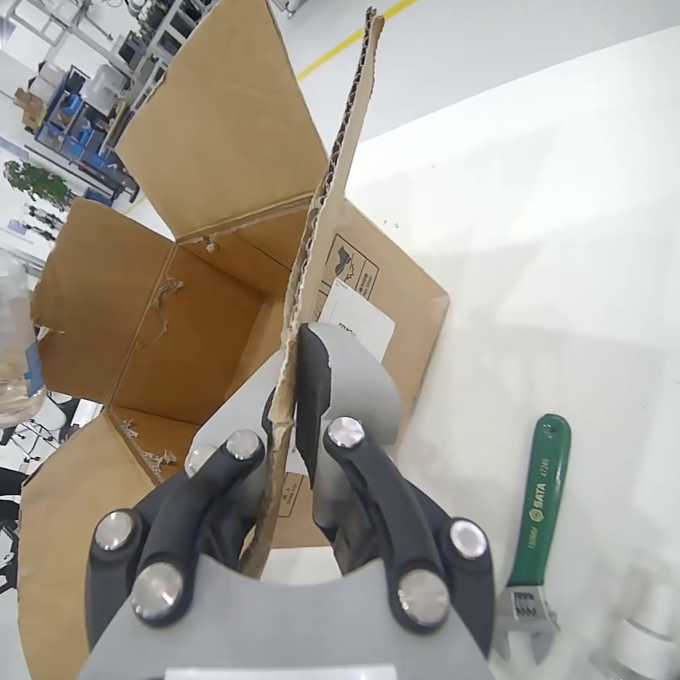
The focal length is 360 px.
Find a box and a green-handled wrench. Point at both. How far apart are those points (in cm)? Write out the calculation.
Box: at (154, 327), depth: about 46.0 cm
Green-handled wrench: at (522, 604), depth: about 20.7 cm
Offset in the image plane: about 38.1 cm
Depth offset = 46.0 - 20.7 = 25.3 cm
Distance = sqrt(offset in the image plane^2 + depth offset^2) = sqrt(38.1^2 + 25.3^2) = 45.7 cm
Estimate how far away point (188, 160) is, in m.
0.306
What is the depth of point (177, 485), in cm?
8.0
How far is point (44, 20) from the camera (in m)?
4.083
